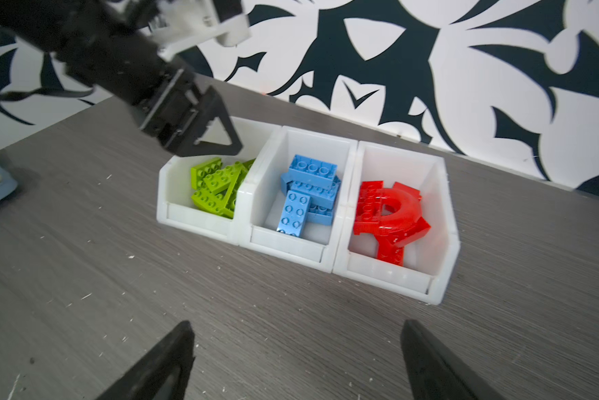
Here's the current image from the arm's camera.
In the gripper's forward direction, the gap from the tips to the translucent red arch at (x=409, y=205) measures 19 cm.
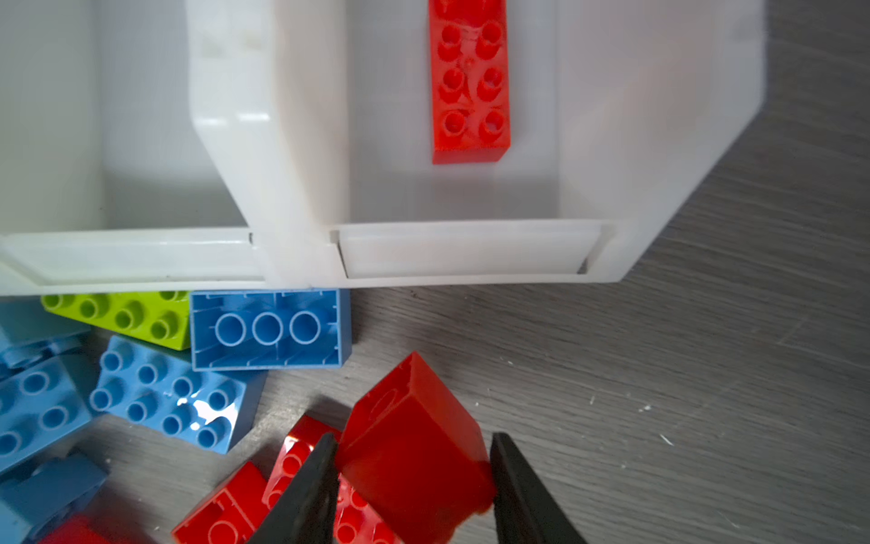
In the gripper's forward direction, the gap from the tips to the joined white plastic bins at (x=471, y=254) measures 4 cm.
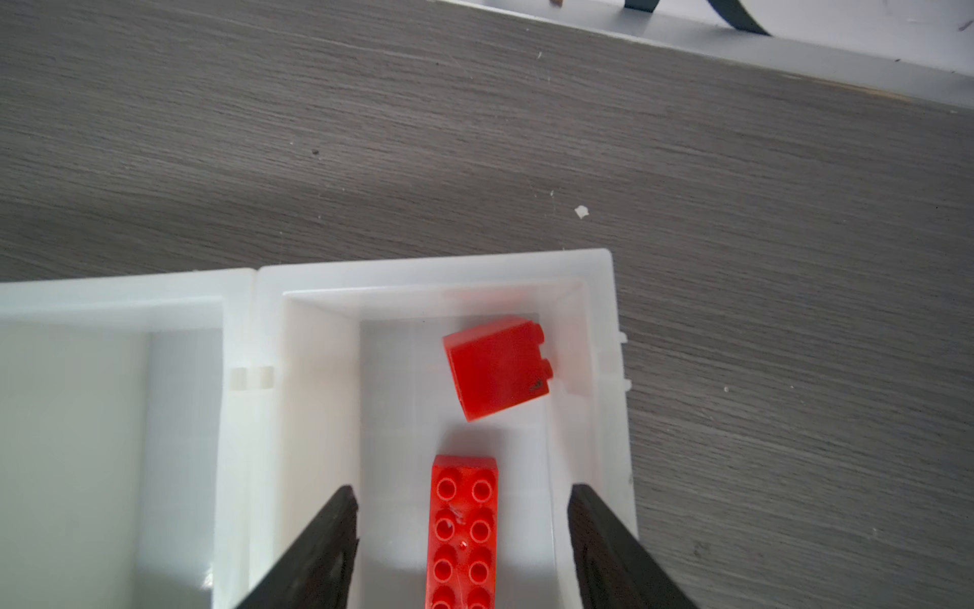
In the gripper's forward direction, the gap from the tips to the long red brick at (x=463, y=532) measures 3 cm.
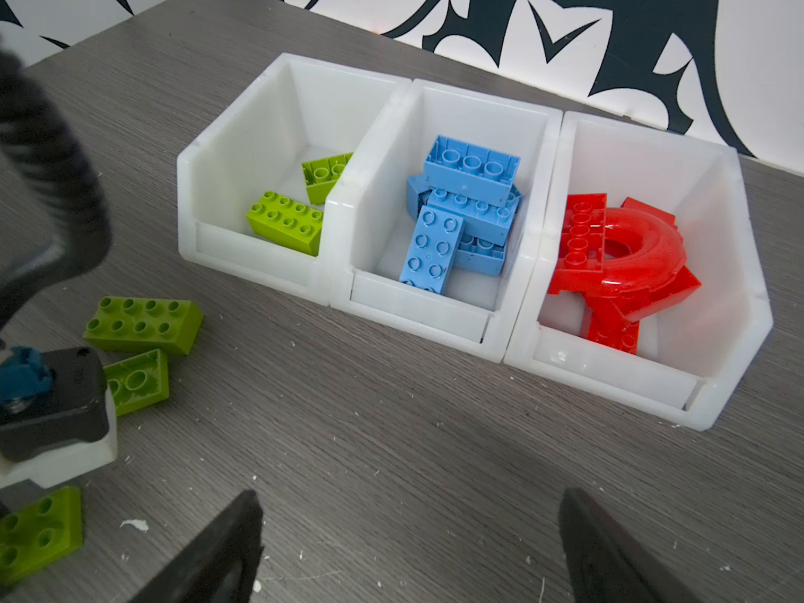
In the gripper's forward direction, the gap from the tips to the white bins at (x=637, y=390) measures 10 cm.
